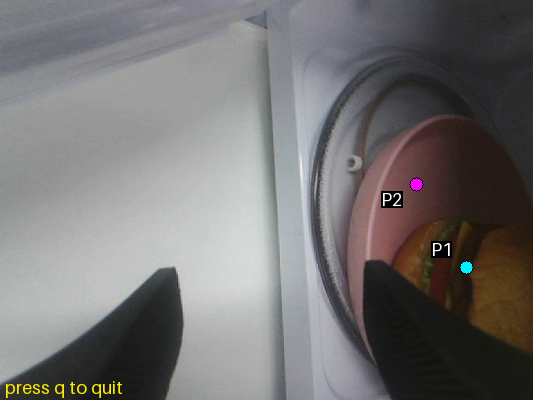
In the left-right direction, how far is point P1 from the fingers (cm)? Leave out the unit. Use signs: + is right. 10.6
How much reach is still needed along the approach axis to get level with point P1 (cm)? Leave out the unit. 14.2
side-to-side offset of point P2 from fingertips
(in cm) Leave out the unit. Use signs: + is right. 9.6
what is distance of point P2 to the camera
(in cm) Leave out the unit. 33.0
